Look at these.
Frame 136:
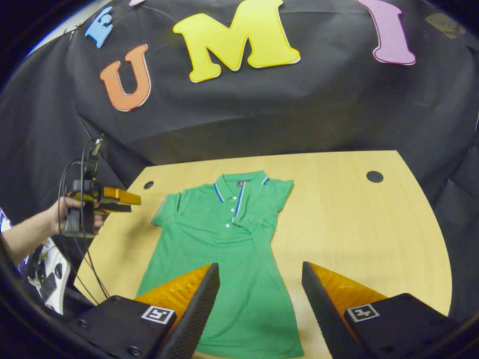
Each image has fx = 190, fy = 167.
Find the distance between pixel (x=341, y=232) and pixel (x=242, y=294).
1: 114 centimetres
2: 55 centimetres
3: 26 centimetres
3: 26 centimetres
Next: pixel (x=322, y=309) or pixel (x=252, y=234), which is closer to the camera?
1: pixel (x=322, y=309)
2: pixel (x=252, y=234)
1: pixel (x=322, y=309)
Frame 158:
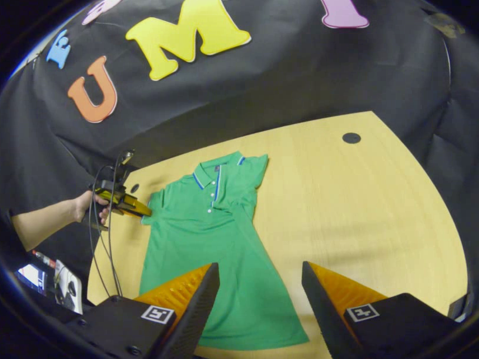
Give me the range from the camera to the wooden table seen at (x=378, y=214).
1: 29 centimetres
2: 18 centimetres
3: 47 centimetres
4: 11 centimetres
1: 29 centimetres
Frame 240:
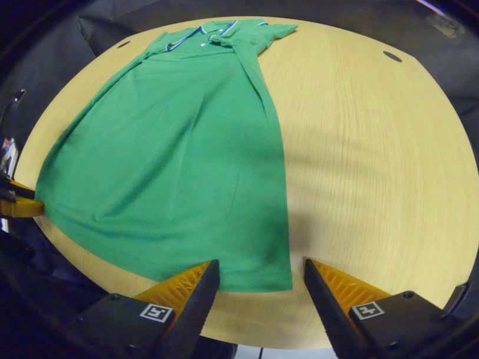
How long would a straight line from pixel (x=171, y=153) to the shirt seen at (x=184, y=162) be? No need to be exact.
2 centimetres
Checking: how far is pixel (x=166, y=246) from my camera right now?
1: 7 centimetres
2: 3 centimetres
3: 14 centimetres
3: 14 centimetres
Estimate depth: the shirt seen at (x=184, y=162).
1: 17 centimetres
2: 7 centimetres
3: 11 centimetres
1: 17 centimetres
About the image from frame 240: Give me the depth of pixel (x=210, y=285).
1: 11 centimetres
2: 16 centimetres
1: 11 centimetres
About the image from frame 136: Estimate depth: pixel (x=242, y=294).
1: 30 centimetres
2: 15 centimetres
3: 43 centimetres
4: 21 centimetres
1: 30 centimetres
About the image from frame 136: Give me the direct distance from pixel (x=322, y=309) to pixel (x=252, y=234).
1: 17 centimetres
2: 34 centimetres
2: 34 centimetres
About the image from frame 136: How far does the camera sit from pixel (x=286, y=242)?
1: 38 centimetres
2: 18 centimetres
1: 38 centimetres
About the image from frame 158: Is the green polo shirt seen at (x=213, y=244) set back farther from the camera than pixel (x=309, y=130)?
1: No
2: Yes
1: No
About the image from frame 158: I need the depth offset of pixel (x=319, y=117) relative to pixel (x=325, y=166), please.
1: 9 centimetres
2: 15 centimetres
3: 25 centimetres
2: 15 centimetres
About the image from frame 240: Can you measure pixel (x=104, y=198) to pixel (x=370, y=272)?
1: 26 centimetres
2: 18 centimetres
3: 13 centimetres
1: 26 centimetres
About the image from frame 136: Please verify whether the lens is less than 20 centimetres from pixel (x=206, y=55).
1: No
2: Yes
1: No
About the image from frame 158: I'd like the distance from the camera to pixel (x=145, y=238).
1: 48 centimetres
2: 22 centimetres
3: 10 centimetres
1: 48 centimetres
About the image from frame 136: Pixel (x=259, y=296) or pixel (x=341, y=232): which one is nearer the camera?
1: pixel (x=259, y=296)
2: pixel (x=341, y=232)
1: pixel (x=259, y=296)
